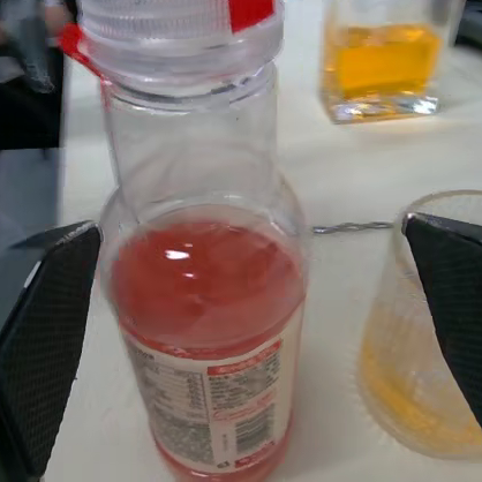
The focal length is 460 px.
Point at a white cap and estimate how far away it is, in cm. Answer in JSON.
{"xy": [181, 4], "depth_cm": 7.5}
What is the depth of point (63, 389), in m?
0.078
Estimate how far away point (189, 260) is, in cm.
12.1
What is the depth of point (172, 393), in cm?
13.6
